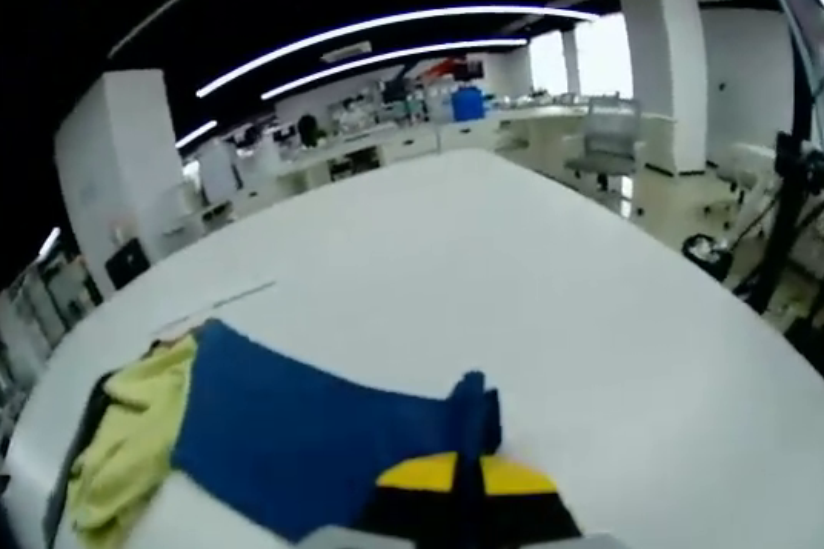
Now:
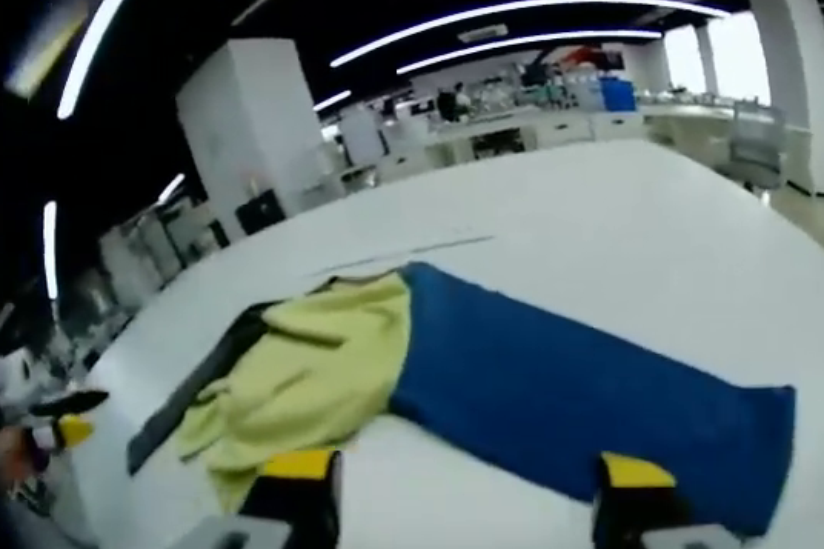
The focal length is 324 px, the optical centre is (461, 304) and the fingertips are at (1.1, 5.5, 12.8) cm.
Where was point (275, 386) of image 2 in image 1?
[105, 455]
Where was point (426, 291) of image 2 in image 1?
[206, 351]
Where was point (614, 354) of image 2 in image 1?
[338, 397]
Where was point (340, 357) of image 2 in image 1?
[145, 423]
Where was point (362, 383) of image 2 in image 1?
[152, 447]
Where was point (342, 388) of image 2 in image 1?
[141, 452]
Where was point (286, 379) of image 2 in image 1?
[110, 447]
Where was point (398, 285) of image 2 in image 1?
[191, 346]
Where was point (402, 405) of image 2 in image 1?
[181, 463]
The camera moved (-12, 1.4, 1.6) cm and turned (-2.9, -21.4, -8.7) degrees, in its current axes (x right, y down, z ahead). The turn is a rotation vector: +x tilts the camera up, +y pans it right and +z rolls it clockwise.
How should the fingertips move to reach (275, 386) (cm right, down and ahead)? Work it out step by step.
Match in image 1: (105, 455)
Lens distortion: too large to triangulate
Estimated depth ≈ 22.1 cm
Right of the camera ≈ -14.7 cm
Down from the camera ≈ 6.5 cm
Offset = (right, down, depth) - fingertips = (-14.7, 6.5, 22.1) - (1.1, 5.5, 12.8) = (-15.8, 1.0, 9.3) cm
Between the fingers? no
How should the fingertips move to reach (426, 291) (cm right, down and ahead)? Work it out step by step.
Match in image 1: (206, 351)
Lens distortion: too large to triangulate
Estimated depth ≈ 32.8 cm
Right of the camera = (x - centre x) · depth / focal length = (426 - 461) · 32.8 / 324 = -3.5 cm
Down from the camera = (y - centre y) · depth / focal length = (291 - 304) · 32.8 / 324 = -1.3 cm
Offset = (right, down, depth) - fingertips = (-3.5, -1.3, 32.8) - (1.1, 5.5, 12.8) = (-4.6, -6.8, 20.0) cm
Between the fingers? no
